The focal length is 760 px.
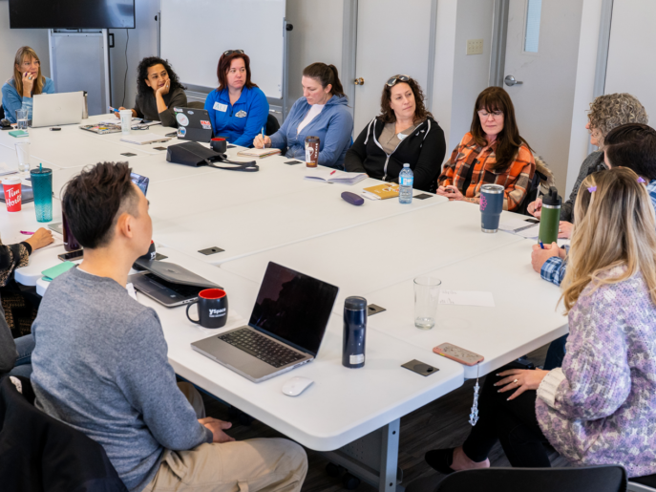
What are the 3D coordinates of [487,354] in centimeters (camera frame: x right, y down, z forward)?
(41, 28, 196)

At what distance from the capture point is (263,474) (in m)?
1.79

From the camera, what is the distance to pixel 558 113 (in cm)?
567

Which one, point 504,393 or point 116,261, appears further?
point 504,393

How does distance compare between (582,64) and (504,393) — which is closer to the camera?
(504,393)

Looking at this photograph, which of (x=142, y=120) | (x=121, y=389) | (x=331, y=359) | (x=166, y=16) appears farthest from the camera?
(x=166, y=16)

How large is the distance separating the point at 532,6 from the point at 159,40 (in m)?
3.74

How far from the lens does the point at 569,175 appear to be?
192 inches

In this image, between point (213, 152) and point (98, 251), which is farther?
point (213, 152)

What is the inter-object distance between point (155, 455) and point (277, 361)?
0.37 metres

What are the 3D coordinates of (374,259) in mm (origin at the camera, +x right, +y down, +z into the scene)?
(163, 47, 2670)

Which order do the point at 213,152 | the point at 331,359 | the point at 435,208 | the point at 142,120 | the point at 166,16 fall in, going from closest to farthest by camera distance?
the point at 331,359 → the point at 435,208 → the point at 213,152 → the point at 142,120 → the point at 166,16

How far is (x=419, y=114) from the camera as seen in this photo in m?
4.22

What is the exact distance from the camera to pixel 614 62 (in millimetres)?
4524

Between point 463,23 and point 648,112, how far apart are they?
1596 millimetres

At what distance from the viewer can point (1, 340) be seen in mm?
2141

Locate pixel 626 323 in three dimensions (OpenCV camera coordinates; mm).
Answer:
(669, 173, 1736)

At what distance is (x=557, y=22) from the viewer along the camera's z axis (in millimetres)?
5488

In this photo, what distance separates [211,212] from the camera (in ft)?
10.6

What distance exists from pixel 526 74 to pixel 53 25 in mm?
4714

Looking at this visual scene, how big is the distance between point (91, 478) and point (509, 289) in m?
1.43

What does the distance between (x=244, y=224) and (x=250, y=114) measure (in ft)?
7.28

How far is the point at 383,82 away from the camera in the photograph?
6.04 m
